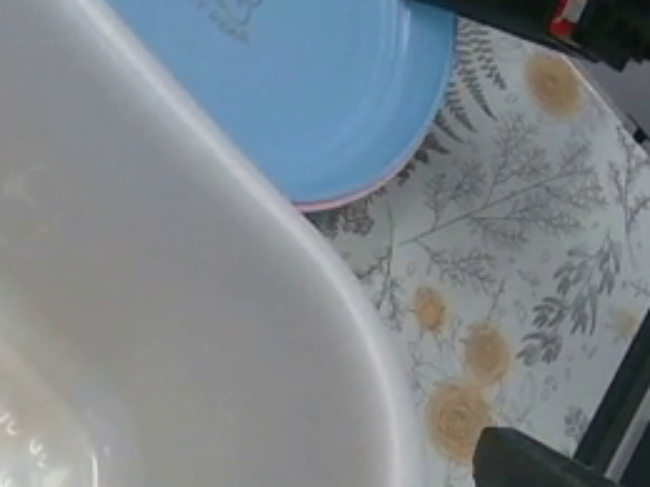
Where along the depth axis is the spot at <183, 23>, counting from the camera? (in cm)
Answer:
40.4cm
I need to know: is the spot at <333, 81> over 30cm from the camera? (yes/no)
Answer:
Yes
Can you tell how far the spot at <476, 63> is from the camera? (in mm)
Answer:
551mm
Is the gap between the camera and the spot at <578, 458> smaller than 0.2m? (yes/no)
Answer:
No
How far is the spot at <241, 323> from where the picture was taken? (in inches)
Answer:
11.4in
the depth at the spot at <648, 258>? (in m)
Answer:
0.581m
